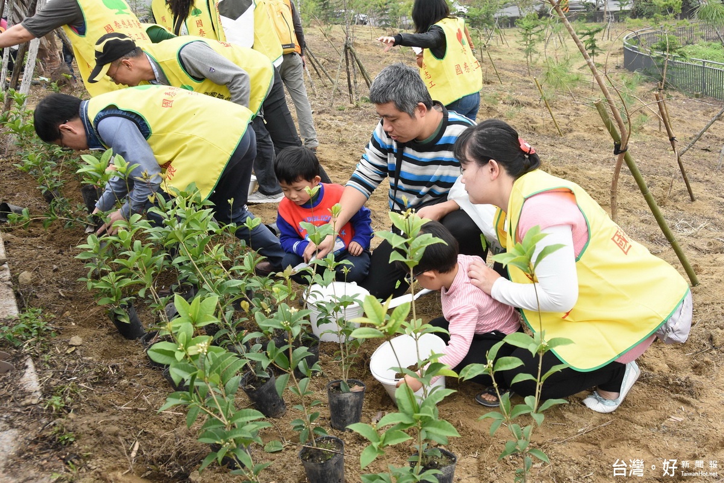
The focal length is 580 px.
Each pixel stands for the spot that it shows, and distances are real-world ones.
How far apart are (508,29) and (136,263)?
73.8 ft

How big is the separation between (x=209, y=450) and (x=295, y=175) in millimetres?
1424

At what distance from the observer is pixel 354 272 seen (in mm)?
3010

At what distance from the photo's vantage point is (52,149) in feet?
13.0

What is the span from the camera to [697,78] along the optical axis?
10.6 metres

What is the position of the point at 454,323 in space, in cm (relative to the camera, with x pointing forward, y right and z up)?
(224, 36, -32)

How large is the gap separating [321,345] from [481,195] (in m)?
1.07

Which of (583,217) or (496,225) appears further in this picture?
(496,225)

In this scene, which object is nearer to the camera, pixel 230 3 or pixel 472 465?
pixel 472 465

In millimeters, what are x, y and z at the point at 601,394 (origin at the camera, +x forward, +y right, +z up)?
(2324, 961, -614)

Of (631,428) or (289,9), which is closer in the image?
(631,428)

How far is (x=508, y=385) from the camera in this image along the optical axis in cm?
233

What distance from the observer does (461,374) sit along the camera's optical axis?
155 cm

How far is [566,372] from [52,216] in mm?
2633

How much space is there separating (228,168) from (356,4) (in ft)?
34.1

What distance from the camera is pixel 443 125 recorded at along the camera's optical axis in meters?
2.82

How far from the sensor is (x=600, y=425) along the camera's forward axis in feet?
7.34

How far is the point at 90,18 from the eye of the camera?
3.52m

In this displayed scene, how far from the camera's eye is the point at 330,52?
12938 mm

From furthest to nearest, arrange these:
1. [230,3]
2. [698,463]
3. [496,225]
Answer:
[230,3] > [496,225] > [698,463]

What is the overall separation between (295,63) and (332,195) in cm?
196

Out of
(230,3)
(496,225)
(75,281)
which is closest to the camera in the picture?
(496,225)

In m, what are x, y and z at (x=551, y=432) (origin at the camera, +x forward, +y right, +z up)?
(2.20, 0.72, -0.72)
